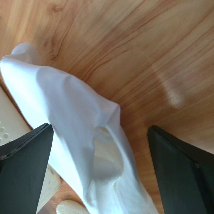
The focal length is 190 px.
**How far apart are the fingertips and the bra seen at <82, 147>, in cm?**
About 2.2 cm straight-line.

